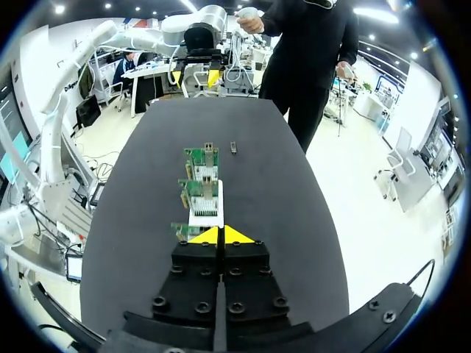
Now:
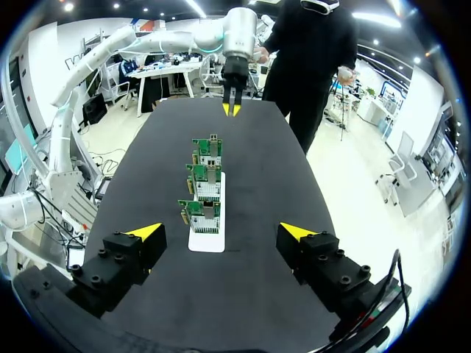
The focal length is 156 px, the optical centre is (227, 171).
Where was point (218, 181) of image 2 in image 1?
[215, 195]
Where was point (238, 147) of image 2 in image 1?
[235, 151]
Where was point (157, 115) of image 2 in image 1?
[148, 121]
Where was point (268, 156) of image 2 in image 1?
[267, 160]
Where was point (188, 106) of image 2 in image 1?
[180, 108]
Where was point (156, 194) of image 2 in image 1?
[149, 207]
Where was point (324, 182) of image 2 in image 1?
[322, 179]
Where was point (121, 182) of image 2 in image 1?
[112, 195]
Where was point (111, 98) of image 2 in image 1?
[104, 100]
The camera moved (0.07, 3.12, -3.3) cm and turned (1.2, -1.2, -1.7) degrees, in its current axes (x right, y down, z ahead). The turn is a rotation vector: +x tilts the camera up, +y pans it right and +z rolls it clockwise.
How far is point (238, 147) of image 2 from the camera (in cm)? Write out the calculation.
Match in image 1: (235, 151)
Lens distortion: small
With the camera's turn undone = (235, 151) rotated by (-1.2, 1.2, 1.7) degrees = (239, 155)
Parallax in y = 155 - 147 = 8 px, too small to triangulate
Depth ~ 53.4 cm
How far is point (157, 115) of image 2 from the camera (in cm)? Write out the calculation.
Match in image 1: (148, 121)
Lens distortion: too large to triangulate
Depth ~ 69.0 cm
